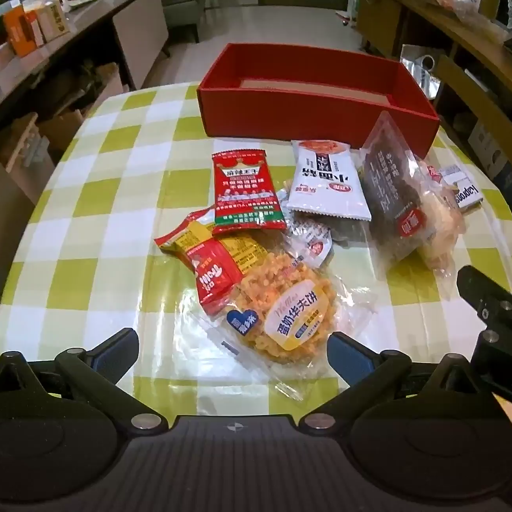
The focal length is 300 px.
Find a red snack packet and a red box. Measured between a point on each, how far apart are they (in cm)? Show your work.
Red snack packet: pixel (247, 203), depth ~ 25.9 cm
Red box: pixel (260, 91), depth ~ 27.6 cm
Offset across the image ~ 13.2 cm
Depth offset = 27.6 - 25.9 = 1.7 cm
Total distance = sqrt(offset across the image**2 + depth offset**2) = sqrt(13.2**2 + 1.7**2) = 13.3 cm
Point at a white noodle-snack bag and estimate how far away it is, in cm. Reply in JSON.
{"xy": [326, 184], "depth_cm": 24.8}
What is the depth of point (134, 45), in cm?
66.4
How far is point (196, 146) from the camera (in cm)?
33.7
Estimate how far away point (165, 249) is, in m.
0.272
